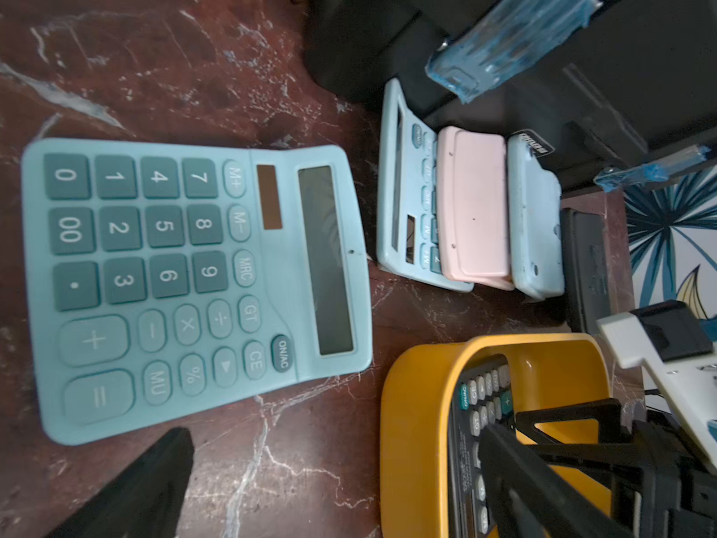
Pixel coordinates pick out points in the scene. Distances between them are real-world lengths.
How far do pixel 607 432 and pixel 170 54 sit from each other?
1.321 feet

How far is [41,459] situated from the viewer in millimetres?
115

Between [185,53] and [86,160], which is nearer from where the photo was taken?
[86,160]

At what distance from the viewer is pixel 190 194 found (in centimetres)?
13.9

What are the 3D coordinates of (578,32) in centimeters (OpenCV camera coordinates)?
(11.3, -11.5, 16.5)

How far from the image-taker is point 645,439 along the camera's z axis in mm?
206

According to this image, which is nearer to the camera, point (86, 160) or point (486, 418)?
point (86, 160)

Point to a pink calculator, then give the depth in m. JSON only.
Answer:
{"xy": [471, 205], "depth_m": 0.249}

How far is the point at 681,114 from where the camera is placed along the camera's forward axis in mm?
250

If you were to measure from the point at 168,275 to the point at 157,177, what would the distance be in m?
0.04

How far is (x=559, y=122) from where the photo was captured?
24.8cm

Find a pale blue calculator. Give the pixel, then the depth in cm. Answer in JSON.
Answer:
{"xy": [534, 219], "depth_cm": 26.2}

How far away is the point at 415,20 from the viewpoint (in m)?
0.16

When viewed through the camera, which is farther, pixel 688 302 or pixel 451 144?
pixel 688 302

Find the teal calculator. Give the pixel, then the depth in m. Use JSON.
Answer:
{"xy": [185, 279], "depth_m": 0.135}

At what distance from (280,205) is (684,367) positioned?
263mm

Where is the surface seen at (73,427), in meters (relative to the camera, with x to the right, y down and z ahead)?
(-0.116, 0.060, 0.113)

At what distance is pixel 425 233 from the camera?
234 millimetres

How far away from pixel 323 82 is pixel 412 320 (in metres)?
0.18

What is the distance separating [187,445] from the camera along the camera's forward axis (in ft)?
0.30
